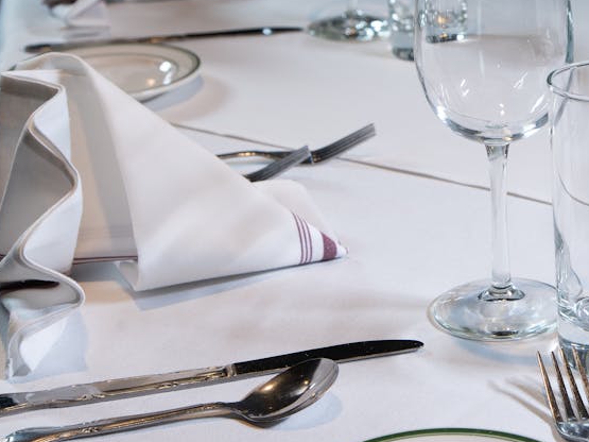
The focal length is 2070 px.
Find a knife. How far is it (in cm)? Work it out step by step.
Pixel: (162, 38)
Edges: (24, 49), (302, 29)
Size in the image = √((302 - 24)² + (49 - 29)²) = 279 px
Actual size ≈ 19.4 cm
Depth = focal length · actual size / size in the image = 2070 · 19.4 / 279 = 143.9 cm
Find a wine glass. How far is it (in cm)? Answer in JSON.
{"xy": [491, 84], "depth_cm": 96.6}
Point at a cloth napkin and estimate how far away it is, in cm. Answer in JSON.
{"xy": [117, 203], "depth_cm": 105.4}
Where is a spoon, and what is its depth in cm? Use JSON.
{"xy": [246, 409], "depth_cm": 92.3}
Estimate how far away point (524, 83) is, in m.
0.969
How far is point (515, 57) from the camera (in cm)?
96.8
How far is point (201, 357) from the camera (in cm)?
97.2
